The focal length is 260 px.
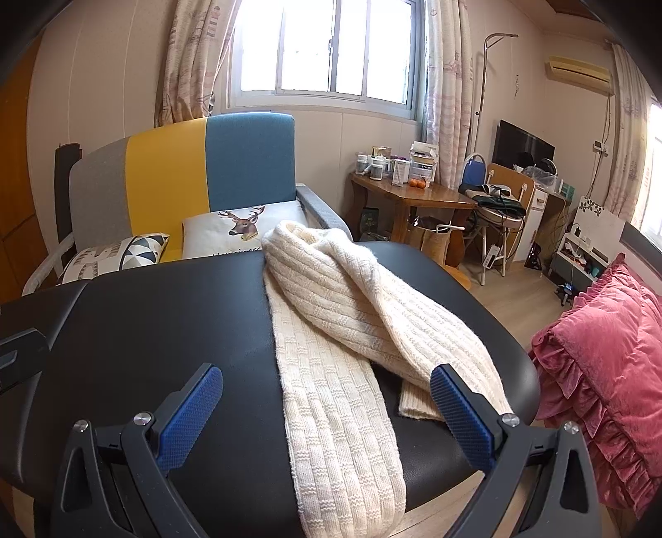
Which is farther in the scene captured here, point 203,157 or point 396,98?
point 396,98

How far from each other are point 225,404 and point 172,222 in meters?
0.931

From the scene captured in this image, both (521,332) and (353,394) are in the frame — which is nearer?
(353,394)

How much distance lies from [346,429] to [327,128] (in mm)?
1386

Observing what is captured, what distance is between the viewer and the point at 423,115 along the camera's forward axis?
1.241 meters

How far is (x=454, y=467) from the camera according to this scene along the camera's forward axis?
20.6 cm

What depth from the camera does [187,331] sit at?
363 mm

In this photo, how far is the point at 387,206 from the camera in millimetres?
1422

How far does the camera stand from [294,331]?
37.1 cm

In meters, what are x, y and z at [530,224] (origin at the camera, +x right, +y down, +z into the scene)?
(1.593, -0.497, 1.457)

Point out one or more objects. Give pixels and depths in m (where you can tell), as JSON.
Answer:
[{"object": "pink bed cover", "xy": [600, 373]}, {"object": "armchair", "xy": [186, 174], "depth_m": 0.853}, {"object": "black padded desk", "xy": [166, 331], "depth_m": 0.356}, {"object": "cream knitted scarf", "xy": [339, 373], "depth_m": 0.315}, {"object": "deer cushion", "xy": [232, 232], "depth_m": 0.831}]

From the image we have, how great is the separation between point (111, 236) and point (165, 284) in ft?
2.467

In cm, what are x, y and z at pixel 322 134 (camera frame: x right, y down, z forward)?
(-2.0, -83.4, 119.6)

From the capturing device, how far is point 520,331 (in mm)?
1135

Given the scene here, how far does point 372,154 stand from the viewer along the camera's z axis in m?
1.280

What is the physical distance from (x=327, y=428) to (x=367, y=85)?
1.650m

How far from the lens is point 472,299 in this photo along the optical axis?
0.475 m

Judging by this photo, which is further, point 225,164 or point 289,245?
point 225,164
